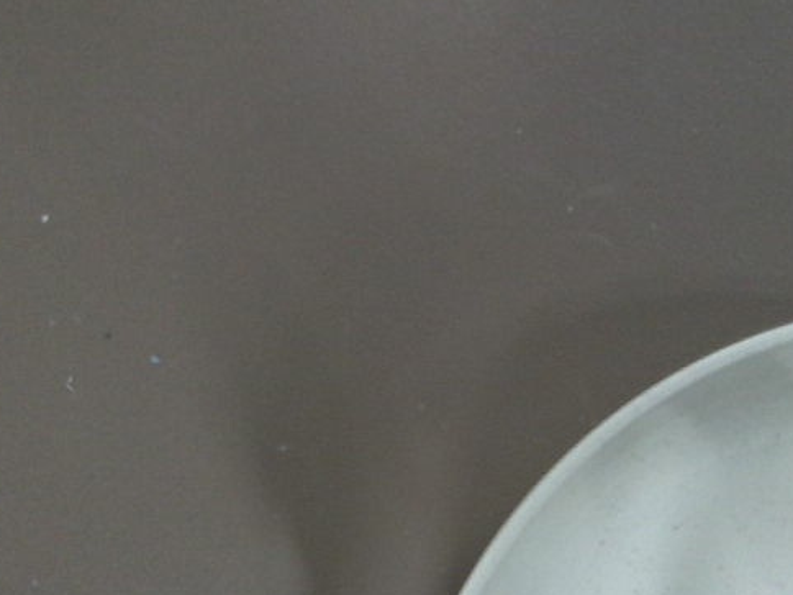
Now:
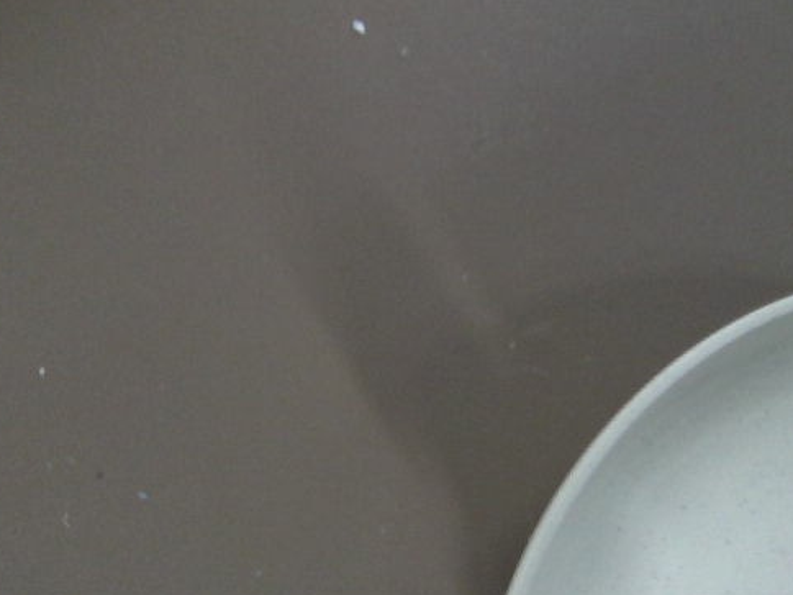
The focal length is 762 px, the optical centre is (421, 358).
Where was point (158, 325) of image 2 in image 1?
[175, 169]
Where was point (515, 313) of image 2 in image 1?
[573, 172]
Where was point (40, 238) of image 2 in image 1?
[45, 66]
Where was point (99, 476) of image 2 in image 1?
[107, 336]
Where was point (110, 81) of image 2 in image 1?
out of view
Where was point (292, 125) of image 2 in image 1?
out of view
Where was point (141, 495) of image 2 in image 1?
[154, 359]
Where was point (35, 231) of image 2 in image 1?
[39, 59]
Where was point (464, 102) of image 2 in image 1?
out of view
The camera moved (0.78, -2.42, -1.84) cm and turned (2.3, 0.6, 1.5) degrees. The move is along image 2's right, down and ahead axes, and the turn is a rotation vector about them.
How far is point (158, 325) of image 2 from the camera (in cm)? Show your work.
Same point in image 1: (175, 169)
Lens distortion: small
Corrected for the turn = (175, 169) rotated by (-2.3, -0.6, -1.5) degrees = (164, 207)
Shift in y = 207 - 325 = -118 px
Pixels from centre = 207 - 358 = -151 px
Depth = (focal length × move down - pixels from centre × move ahead) / shift = (762 × (-2.42) - (-151) × (-1.84)) / (-118) = (-1844.04 - 277.84) / (-118) = -2121.88 / (-118) = 18.0 cm
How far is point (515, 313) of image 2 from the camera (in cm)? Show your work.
Same point in image 1: (573, 172)
Lens distortion: small
Corrected for the turn = (573, 172) rotated by (-2.3, -0.6, -1.5) degrees = (559, 201)
Shift in y = 201 - 313 = -112 px
Pixels from centre = 201 - 358 = -157 px
Depth = (focal length × move down - pixels from centre × move ahead) / shift = (762 × (-2.42) - (-157) × (-1.84)) / (-112) = (-1844.04 - 288.88) / (-112) = -2132.92 / (-112) = 19.0 cm
